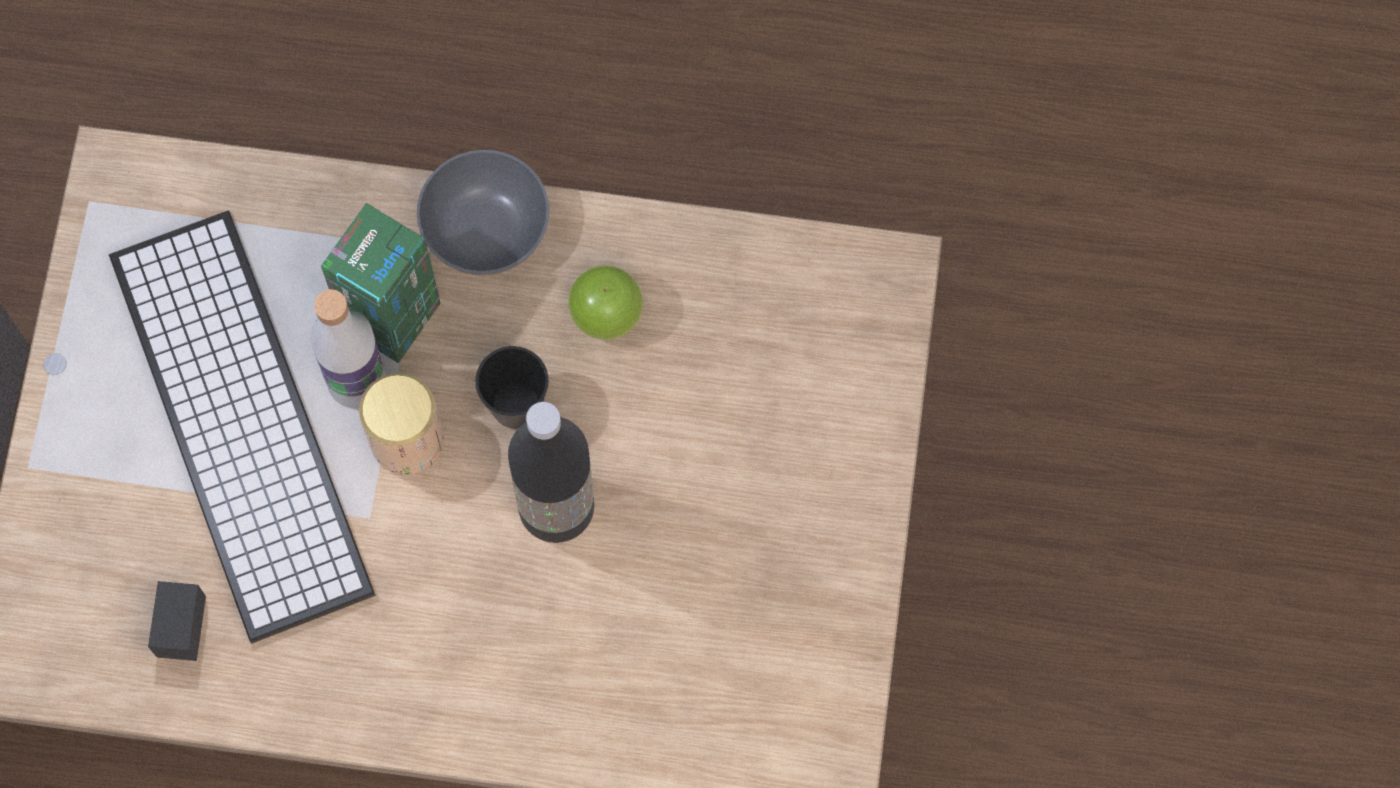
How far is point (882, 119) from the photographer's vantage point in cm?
386.2

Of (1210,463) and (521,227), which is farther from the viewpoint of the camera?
(1210,463)

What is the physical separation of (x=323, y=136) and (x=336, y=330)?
124.2 cm

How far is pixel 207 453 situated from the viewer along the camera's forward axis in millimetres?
2804

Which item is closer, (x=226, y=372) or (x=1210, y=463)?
(x=226, y=372)

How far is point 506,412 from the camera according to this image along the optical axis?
9.297 ft

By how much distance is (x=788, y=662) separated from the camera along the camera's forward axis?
276.4 cm

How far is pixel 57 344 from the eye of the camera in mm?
2855

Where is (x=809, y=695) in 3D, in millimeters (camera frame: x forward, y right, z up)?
(2755, 107, -294)

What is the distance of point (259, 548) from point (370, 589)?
118 millimetres

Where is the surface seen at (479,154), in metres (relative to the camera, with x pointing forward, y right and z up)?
(2.871, -0.225, 0.244)

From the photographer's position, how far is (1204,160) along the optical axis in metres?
3.849

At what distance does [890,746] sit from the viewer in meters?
3.603

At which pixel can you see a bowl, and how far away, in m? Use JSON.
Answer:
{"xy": [483, 212], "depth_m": 2.898}

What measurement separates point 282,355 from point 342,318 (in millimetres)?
227

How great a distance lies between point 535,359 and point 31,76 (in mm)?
1389

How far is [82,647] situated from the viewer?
2.762 meters

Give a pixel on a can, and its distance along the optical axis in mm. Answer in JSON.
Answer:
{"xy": [401, 423], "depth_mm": 2718}
